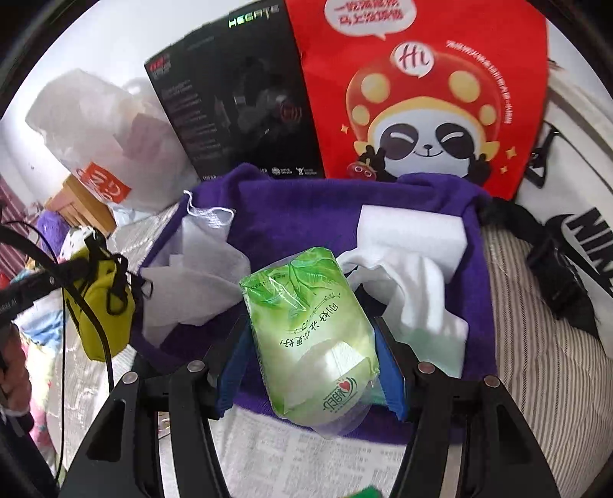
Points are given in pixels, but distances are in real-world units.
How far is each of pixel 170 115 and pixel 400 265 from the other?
0.337m

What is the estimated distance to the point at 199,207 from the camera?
0.266m

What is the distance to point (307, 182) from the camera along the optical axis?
231 millimetres

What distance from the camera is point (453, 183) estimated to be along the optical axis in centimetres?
17.3

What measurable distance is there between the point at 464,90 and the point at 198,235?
10.56 inches

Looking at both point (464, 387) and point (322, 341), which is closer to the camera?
point (464, 387)

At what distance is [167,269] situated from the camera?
0.171m

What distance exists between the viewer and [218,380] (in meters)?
0.068

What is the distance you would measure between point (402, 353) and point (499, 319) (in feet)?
0.474

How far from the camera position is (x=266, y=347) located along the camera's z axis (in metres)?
0.104

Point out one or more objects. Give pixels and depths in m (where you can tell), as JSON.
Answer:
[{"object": "green tissue pack", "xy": [306, 329], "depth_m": 0.104}, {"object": "white foam block", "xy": [413, 233], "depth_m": 0.150}, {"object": "purple towel", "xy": [306, 218], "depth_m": 0.242}, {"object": "white glove", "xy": [413, 290], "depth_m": 0.123}, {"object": "white mesh drawstring bag", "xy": [207, 264]}, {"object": "white Nike bag", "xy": [567, 214]}]

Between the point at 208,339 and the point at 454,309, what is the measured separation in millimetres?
208

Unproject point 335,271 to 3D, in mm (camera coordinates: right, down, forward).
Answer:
(12, 5, 117)

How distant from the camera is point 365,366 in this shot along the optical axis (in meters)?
0.092

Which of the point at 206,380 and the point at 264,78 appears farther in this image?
the point at 264,78

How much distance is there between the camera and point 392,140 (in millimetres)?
193

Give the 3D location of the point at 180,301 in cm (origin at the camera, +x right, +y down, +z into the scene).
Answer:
(-10.8, 3.4, 17.1)

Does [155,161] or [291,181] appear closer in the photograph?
[291,181]
